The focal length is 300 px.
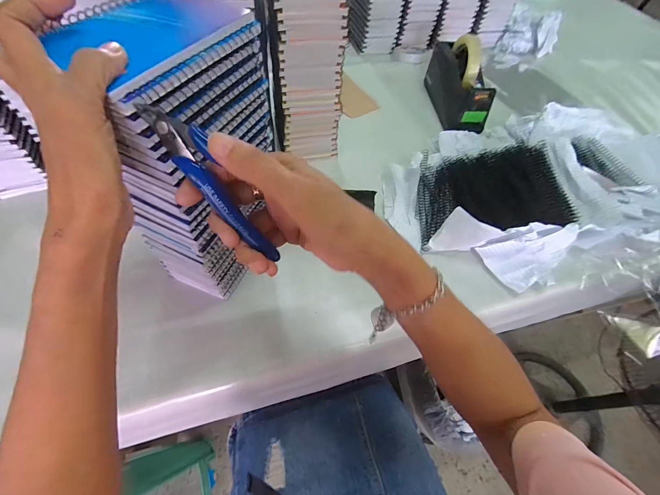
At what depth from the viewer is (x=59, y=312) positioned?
0.171 meters

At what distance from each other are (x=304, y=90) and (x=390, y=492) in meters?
0.574

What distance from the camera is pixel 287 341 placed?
39.9 cm

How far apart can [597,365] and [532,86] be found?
3.360 feet

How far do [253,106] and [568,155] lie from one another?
1.808 ft

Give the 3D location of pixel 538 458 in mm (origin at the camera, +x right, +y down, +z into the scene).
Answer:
(160, 162, 233)

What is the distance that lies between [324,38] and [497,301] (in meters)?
0.425

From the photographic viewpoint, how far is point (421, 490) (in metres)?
0.428

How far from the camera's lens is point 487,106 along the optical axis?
1.898ft

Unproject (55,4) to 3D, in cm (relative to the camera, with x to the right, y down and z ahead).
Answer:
(-16.7, -14.7, 18.5)

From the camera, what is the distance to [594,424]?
3.442 ft

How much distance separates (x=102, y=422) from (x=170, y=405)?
0.482 feet

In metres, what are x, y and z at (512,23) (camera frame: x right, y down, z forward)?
(0.469, -0.575, 0.782)

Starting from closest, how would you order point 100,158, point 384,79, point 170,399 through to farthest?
point 100,158, point 170,399, point 384,79

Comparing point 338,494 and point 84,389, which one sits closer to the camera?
point 84,389

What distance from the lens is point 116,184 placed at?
0.577 ft

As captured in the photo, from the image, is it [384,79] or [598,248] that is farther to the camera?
[384,79]

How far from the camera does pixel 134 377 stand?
0.347 meters

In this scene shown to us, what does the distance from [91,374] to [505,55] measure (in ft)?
3.349

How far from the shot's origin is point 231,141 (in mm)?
182

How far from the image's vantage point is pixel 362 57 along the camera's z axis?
723mm

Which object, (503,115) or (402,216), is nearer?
(402,216)

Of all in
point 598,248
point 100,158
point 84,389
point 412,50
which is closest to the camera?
point 100,158
